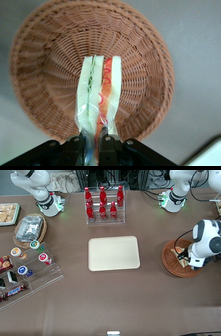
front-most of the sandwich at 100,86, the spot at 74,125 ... The sandwich at 100,86
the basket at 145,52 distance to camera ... 9.0 inches
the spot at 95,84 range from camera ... 6.5 inches
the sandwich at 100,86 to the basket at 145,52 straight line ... 4.4 inches
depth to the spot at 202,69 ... 9.9 inches
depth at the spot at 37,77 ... 10.9 inches
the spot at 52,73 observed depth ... 10.9 inches
